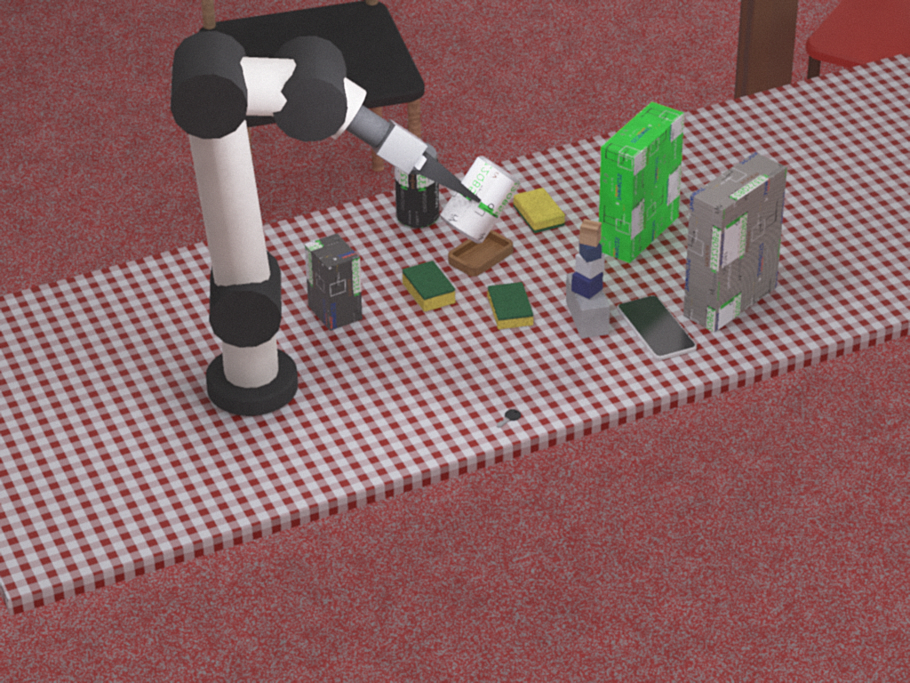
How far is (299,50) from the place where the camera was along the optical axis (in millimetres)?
3507

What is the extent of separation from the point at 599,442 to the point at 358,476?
61.18 inches

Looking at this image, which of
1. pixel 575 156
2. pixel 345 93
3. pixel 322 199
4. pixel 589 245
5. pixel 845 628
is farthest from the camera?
pixel 322 199

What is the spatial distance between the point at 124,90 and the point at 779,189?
2757mm

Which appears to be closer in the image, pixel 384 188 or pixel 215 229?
pixel 215 229

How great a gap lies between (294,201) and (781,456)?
1415 millimetres

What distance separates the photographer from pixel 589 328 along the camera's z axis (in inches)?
152.19

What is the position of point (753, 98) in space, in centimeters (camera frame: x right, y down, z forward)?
(53.9, -43.9, 442.5)

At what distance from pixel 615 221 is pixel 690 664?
3.334 feet

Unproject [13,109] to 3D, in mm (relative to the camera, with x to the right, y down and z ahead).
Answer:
(-1107, -581, 6147)

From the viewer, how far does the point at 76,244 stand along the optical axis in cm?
568.7

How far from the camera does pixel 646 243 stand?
405.9cm

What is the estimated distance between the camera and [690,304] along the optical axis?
153.14 inches

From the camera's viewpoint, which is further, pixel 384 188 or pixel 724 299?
pixel 384 188

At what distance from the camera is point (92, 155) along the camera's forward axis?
5.981 meters

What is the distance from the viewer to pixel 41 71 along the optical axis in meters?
6.289

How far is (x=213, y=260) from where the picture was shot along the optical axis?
3602 millimetres
